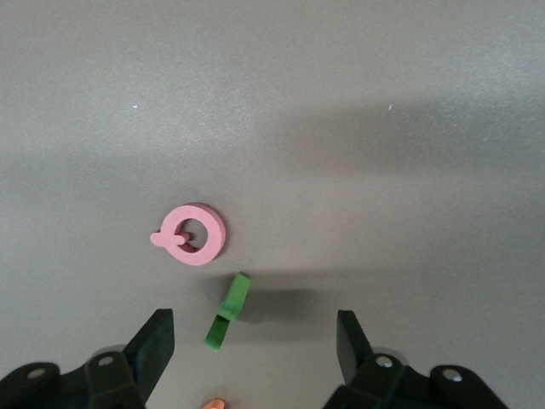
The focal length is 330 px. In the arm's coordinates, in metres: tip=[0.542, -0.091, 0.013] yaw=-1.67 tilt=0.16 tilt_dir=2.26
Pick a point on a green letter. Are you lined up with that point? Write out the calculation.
Green letter: pixel (228, 311)
Going straight down, the gripper lands at: (261, 312)
Error right in the image ~ -0.012 m
Error up in the image ~ 0.014 m
Image right, in the arm's axes = (cos(yaw), sin(yaw)) = (cos(-1.67), sin(-1.67)) = (-0.099, -0.995)
Image up, in the arm's axes = (-sin(yaw), cos(yaw)) = (0.995, -0.099)
Move = error right * image right + error up * image up = -0.012 * (-0.099, -0.995) + 0.014 * (0.995, -0.099) = (0.015, 0.011) m
Goal = tip + move = (0.542, -0.091) + (0.015, 0.011) = (0.557, -0.080) m
Distance to move = sqrt(0.015**2 + 0.011**2) = 0.019 m
Lined up (within 0.02 m)? 0.019 < 0.02, so yes
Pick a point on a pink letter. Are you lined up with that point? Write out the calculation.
Pink letter: pixel (195, 234)
Going straight down, the gripper lands at: (261, 312)
Error right in the image ~ -0.035 m
Error up in the image ~ 0.045 m
Image right, in the arm's axes = (cos(yaw), sin(yaw)) = (cos(-1.67), sin(-1.67)) = (-0.099, -0.995)
Image up, in the arm's axes = (-sin(yaw), cos(yaw)) = (0.995, -0.099)
Move = error right * image right + error up * image up = -0.035 * (-0.099, -0.995) + 0.045 * (0.995, -0.099) = (0.048, 0.030) m
Goal = tip + move = (0.542, -0.091) + (0.048, 0.030) = (0.590, -0.061) m
Distance to move = sqrt(0.048**2 + 0.030**2) = 0.057 m
Lined up (within 0.02 m)? 0.057 >= 0.02, so no
